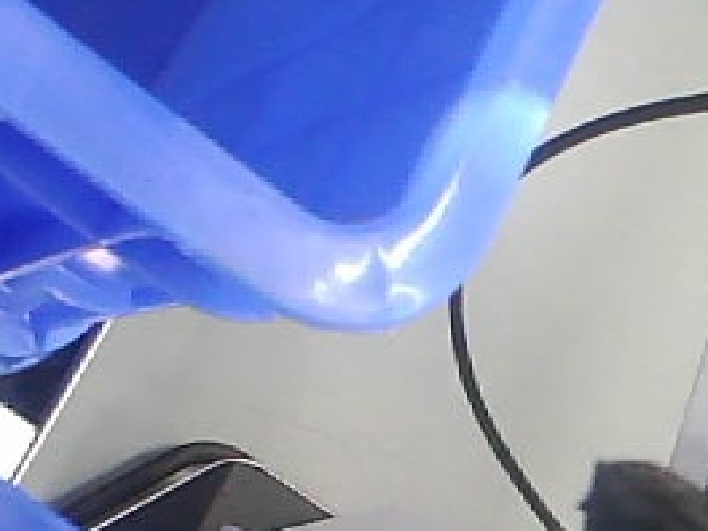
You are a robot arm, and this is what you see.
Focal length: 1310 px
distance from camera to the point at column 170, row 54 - 360 millimeters
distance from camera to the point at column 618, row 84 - 1446 millimeters
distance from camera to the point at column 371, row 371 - 1254 millimeters
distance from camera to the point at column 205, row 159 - 180 millimeters
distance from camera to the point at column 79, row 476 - 1114 millimeters
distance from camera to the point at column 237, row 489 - 1065 millimeters
